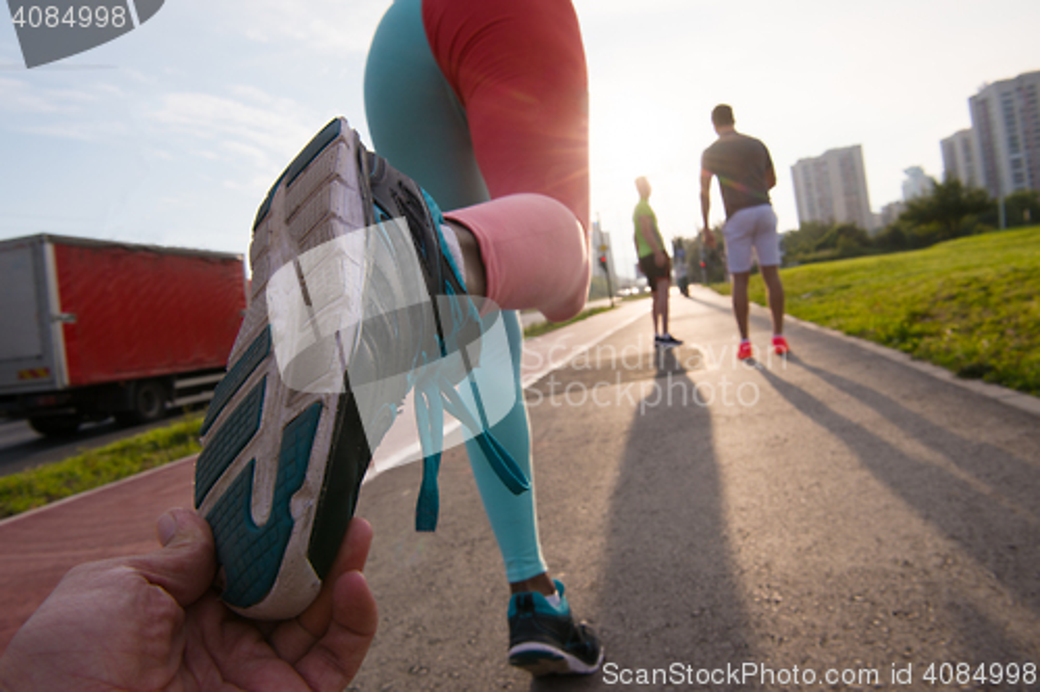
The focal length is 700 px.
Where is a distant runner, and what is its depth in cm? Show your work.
Position in the image: (745, 219)
Opposite edges: (724, 104), (778, 354)
Apparent span = √((778 - 724)² + (354 - 104)²) = 256 px
Actual span ≈ 175.0 cm
Depth = focal length × actual span / apparent span = 700 × 175.0 / 256 = 478.5 cm
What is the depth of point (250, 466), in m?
0.793
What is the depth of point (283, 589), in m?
0.748
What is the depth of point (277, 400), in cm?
80.2
